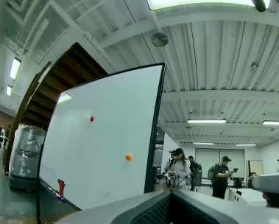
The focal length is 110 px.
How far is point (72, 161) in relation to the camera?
615 millimetres

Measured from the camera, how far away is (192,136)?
3.558 meters

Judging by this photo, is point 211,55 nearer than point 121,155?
No

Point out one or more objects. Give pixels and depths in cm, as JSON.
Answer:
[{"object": "board", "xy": [105, 140], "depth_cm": 55.1}]

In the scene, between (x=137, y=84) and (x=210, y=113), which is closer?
(x=137, y=84)

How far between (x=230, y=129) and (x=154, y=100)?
3.734 metres

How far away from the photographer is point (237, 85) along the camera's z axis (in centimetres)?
174.4

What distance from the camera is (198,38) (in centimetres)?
134.3

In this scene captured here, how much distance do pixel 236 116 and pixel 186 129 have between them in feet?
5.464

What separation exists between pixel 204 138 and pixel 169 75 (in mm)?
2637

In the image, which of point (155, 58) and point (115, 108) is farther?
point (155, 58)

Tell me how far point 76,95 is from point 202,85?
7.267 feet

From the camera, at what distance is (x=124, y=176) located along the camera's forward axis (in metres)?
0.414

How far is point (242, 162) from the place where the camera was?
2.604 metres

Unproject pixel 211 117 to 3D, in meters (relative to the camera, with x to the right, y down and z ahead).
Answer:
(2.166, 0.112, 2.906)

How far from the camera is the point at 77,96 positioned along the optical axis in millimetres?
926

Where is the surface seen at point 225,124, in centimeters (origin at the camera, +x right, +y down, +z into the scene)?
(267.0, 30.6, 279.6)

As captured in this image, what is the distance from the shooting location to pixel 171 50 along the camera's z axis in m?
1.671
